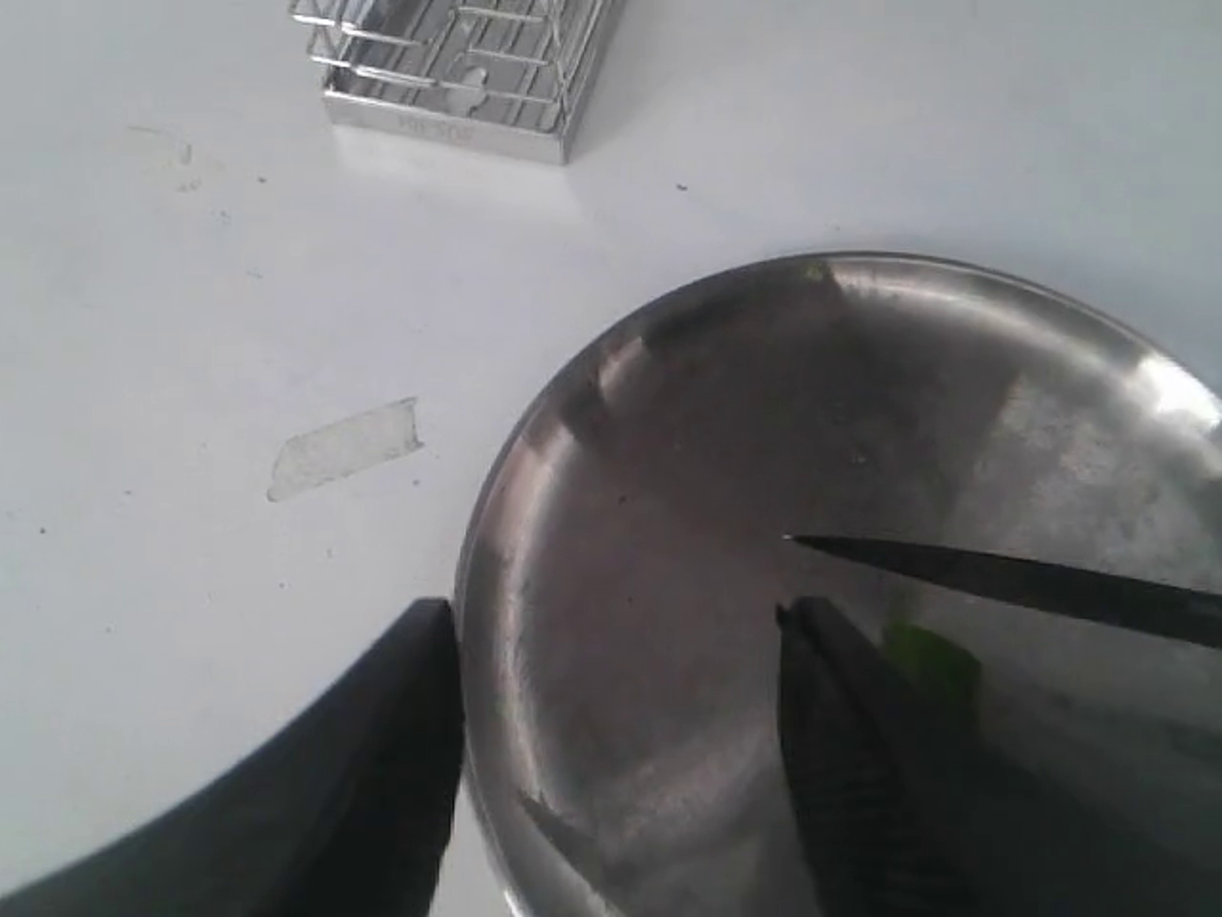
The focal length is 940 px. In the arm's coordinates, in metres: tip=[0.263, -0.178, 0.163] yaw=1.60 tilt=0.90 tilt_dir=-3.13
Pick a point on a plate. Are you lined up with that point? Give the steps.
Plate: at (669, 480)
Where the gripper would land, going straight down: (601, 828)
Gap right in the picture ≈ 0.020 m
Gap up in the picture ≈ 0.099 m
Picture right, in the arm's axes = (cos(yaw), sin(yaw)) = (cos(1.60), sin(1.60)) = (-0.029, 1.000)
Picture up, in the arm's axes = (-sin(yaw), cos(yaw)) = (-1.000, -0.029)
Move = gap right × picture right + gap up × picture up = 0.020 × (-0.029, 1.000) + 0.099 × (-1.000, -0.029) = (-0.100, 0.017) m
Goal = tip + move = (0.263, -0.178) + (-0.100, 0.017) = (0.163, -0.161) m
Length of the move = √((-0.100)² + 0.017²) = 0.101 m
Lined up (within 0.02 m)? 0.101 ≥ 0.02, so no
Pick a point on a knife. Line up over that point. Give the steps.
Knife: at (1012, 579)
Where the gripper would land, going straight down: (601, 828)
Gap right in the picture ≈ 0.121 m
Gap up in the picture ≈ 0.068 m
Picture right, in the arm's axes = (cos(yaw), sin(yaw)) = (cos(1.60), sin(1.60)) = (-0.029, 1.000)
Picture up, in the arm's axes = (-sin(yaw), cos(yaw)) = (-1.000, -0.029)
Move = gap right × picture right + gap up × picture up = 0.121 × (-0.029, 1.000) + 0.068 × (-1.000, -0.029) = (-0.072, 0.119) m
Goal = tip + move = (0.263, -0.178) + (-0.072, 0.119) = (0.191, -0.059) m
Length of the move = √((-0.072)² + 0.119²) = 0.139 m
Lined up before the move (within 0.02 m)? 0.139 ≥ 0.02, so no
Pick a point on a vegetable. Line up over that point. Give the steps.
Vegetable: at (934, 661)
Where the gripper would land, going straight down: (601, 828)
Gap right in the picture ≈ 0.090 m
Gap up in the picture ≈ 0.041 m
Picture right, in the arm's axes = (cos(yaw), sin(yaw)) = (cos(1.60), sin(1.60)) = (-0.029, 1.000)
Picture up, in the arm's axes = (-sin(yaw), cos(yaw)) = (-1.000, -0.029)
Move = gap right × picture right + gap up × picture up = 0.090 × (-0.029, 1.000) + 0.041 × (-1.000, -0.029) = (-0.044, 0.089) m
Goal = tip + move = (0.263, -0.178) + (-0.044, 0.089) = (0.219, -0.089) m
Length of the move = √((-0.044)² + 0.089²) = 0.099 m
Lined up before the move (within 0.02 m)? 0.099 ≥ 0.02, so no
